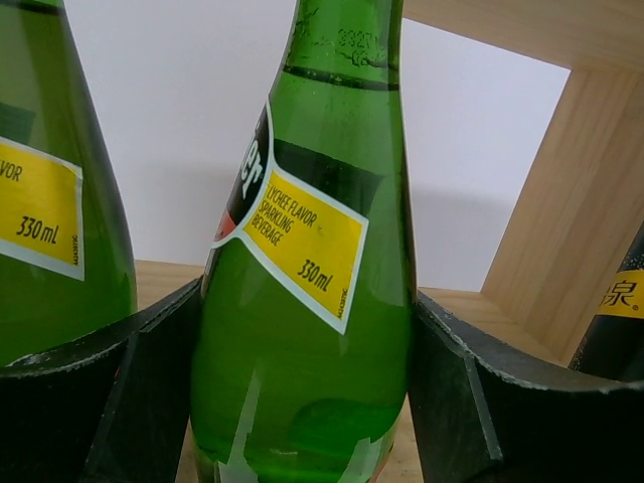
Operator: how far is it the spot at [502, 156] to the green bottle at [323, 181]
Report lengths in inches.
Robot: 17.9 inches or so.
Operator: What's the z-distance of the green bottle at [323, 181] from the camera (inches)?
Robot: Estimated at 3.5 inches.
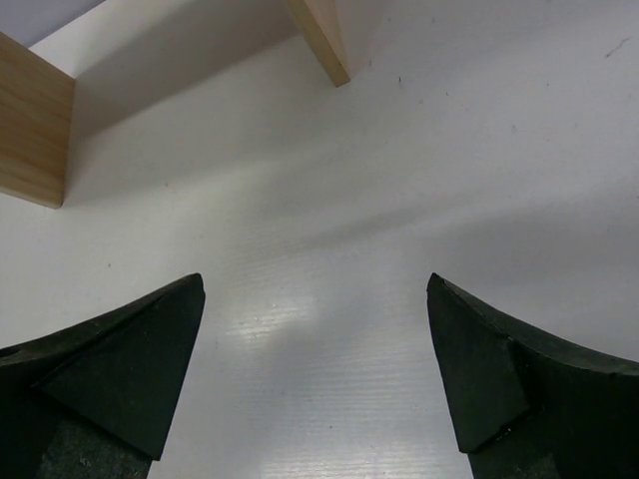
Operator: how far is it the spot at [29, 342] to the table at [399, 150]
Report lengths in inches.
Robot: 10.8 inches or so.
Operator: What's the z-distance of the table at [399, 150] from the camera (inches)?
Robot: Estimated at 12.3 inches.
